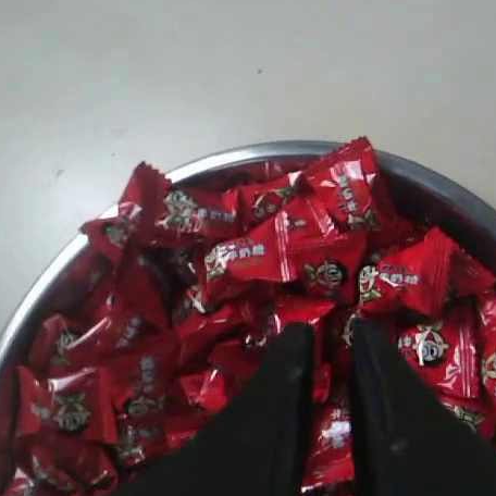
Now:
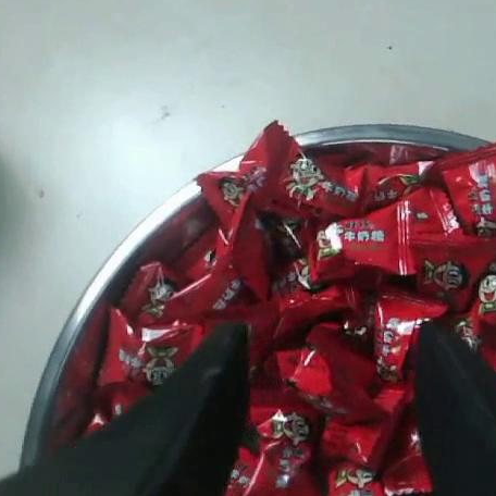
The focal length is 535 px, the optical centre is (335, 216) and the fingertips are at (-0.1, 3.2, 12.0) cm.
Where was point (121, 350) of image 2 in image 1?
[32, 404]
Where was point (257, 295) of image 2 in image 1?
[157, 327]
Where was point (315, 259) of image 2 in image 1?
[205, 283]
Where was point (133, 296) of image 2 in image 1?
[40, 351]
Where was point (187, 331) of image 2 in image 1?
[93, 374]
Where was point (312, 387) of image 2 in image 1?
[218, 404]
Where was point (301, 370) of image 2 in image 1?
[207, 390]
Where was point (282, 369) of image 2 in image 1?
[188, 393]
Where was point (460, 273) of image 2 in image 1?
[339, 270]
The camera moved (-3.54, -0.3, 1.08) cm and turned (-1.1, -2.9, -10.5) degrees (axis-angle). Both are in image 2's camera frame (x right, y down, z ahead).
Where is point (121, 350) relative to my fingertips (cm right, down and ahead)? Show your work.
Same point in image 1: (32, 404)
Lens distortion: small
Without the rotation = (32, 404) rotated by (1.1, 2.9, 10.5) degrees = (41, 334)
Parallax in x = 41 - 121 = -80 px
Pixels from centre = 41 - 335 = -294 px
Depth = (focal length * move right - pixels from centre * move ahead) / parallax = (535 * (-3.54) - (-294) * 1.08) / (-80) = (-1893.9 - (-317.52)) / (-80) = -1576.38 / (-80) = 19.7 cm
Right of the camera = (x - centre x) * depth / focal length = (121 - 335) * 19.7 / 535 = -7.9 cm
Down from the camera = (y - centre y) * depth / focal length = (350 - 216) * 19.7 / 535 = 4.9 cm
Offset = (right, down, depth) - fingertips = (-7.9, 4.9, 19.7) - (-0.1, 3.2, 12.0) = (-7.8, 1.7, 7.7) cm
Would the fingertips close on that exact spot? no
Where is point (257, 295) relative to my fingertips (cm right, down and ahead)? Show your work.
Same point in image 1: (157, 327)
Lens distortion: small
Without the rotation = (157, 327) rotated by (1.1, 2.9, 10.5) degrees = (171, 284)
Parallax in x = 171 - 257 = -86 px
Pixels from centre = 171 - 335 = -164 px
Depth = (focal length * move right - pixels from centre * move ahead) / parallax = (535 * (-3.54) - (-164) * 1.08) / (-86) = (-1893.9 - (-177.12)) / (-86) = -1716.78 / (-86) = 20.0 cm
Right of the camera = (x - centre x) * depth / focal length = (257 - 335) * 20.0 / 535 = -2.9 cm
Down from the camera = (y - centre y) * depth / focal length = (295 - 216) * 20.0 / 535 = 3.0 cm
Offset = (right, down, depth) - fingertips = (-2.9, 3.0, 20.0) - (-0.1, 3.2, 12.0) = (-2.8, -0.2, 8.0) cm
Would the fingertips close on that exact spot? no
